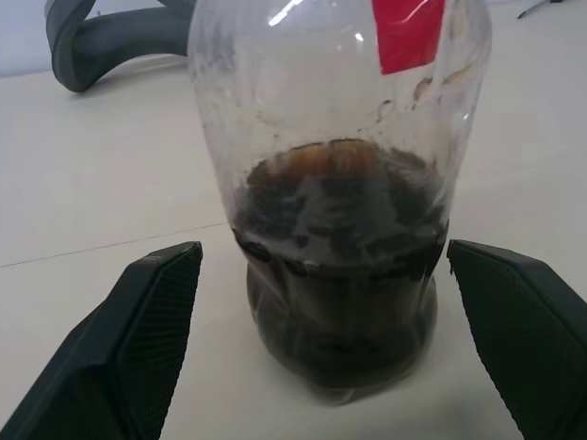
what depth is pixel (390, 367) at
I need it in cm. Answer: Approximately 11.0 cm.
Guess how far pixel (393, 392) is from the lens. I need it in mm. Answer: Approximately 118 mm.
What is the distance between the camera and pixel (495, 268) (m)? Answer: Approximately 0.080 m.
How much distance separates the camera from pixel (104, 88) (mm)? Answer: Approximately 386 mm.
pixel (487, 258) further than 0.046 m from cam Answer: Yep.
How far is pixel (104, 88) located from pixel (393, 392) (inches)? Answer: Approximately 15.8 in.
